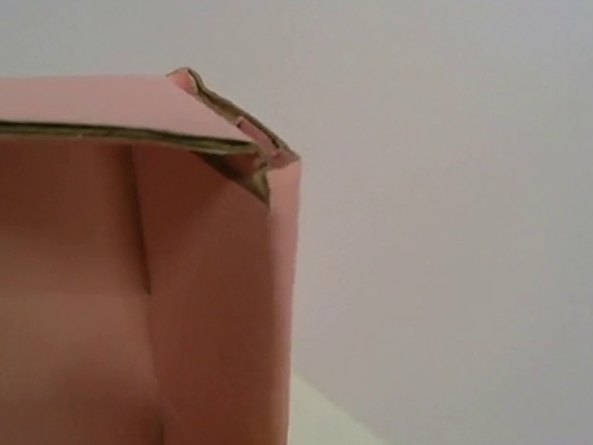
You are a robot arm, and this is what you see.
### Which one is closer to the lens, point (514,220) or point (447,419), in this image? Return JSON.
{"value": "point (514,220)"}

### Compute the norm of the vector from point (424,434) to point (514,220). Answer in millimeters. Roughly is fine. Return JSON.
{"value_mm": 241}

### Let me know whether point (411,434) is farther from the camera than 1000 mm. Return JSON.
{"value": false}

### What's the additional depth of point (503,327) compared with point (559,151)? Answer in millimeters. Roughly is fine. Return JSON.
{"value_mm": 71}

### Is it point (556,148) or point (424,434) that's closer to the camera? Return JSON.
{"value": "point (556,148)"}

